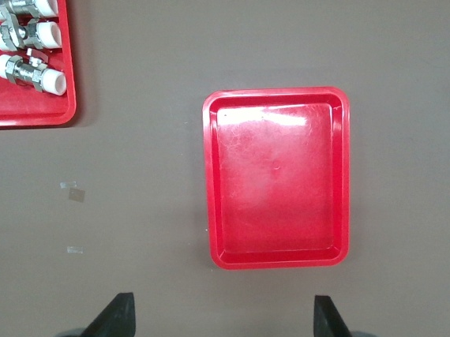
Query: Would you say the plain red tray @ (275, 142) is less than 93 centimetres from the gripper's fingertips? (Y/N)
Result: Y
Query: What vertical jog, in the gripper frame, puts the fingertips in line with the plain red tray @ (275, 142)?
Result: 10.2 centimetres up
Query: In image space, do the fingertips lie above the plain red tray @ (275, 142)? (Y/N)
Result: N
